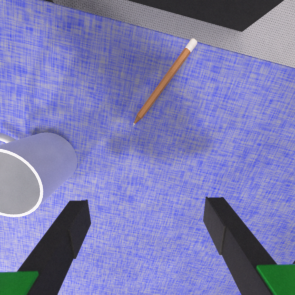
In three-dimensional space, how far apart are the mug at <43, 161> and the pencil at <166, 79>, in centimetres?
17.7 centimetres.

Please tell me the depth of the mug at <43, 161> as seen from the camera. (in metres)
0.176 metres.

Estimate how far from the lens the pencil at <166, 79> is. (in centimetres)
20.0 centimetres.

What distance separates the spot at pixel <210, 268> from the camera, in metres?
0.305 metres.

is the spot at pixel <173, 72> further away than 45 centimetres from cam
No.

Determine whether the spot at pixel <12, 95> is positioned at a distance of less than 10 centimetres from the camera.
No.

